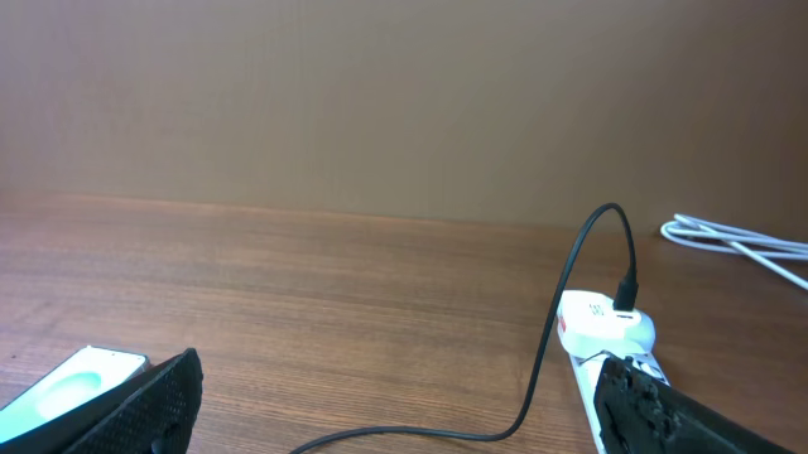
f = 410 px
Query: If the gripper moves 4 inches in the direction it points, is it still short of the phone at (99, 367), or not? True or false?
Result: True
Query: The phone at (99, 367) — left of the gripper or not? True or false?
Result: True
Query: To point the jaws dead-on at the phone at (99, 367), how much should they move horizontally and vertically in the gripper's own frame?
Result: Left 10.2 inches; down 7.2 inches
